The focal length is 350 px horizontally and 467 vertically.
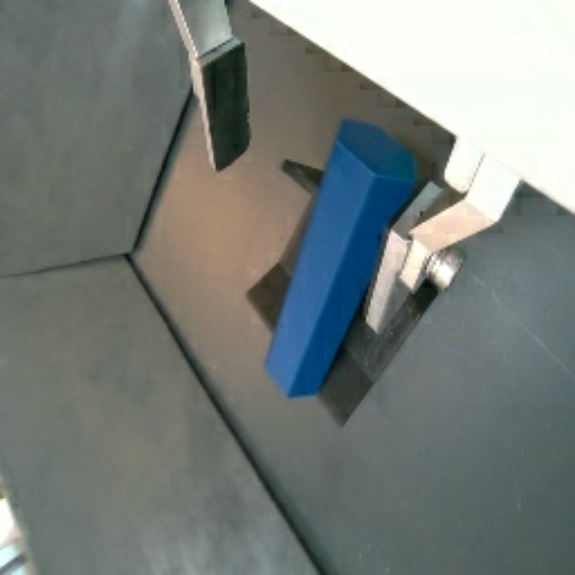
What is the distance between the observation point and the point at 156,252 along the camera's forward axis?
16.91 inches

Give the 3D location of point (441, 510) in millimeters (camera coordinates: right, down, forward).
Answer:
(130, 136, 281)

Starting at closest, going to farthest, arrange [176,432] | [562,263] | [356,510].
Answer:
[562,263], [356,510], [176,432]

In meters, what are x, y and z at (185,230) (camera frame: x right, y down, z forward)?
(-0.109, -0.049, 0.400)

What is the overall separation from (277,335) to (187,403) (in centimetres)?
18.2

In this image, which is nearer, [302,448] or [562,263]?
[562,263]

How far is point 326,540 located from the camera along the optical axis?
34.0cm

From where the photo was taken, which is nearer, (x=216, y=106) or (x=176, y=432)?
(x=216, y=106)

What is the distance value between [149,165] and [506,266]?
1.173 ft

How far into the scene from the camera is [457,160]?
0.312ft

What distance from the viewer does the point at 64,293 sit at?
1.428 feet

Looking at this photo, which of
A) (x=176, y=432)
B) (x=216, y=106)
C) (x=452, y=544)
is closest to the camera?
(x=216, y=106)

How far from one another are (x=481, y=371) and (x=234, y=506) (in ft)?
0.817

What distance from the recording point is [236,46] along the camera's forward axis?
0.465 ft

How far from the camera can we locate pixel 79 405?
38.8 centimetres

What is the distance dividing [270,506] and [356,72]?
1.033ft

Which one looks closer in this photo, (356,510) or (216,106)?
(216,106)

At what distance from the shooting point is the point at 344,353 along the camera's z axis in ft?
0.992

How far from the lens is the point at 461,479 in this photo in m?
0.271

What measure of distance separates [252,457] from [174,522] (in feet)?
0.298

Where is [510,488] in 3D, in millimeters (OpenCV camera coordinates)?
(169, 111, 254)

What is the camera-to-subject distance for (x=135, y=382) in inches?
15.61
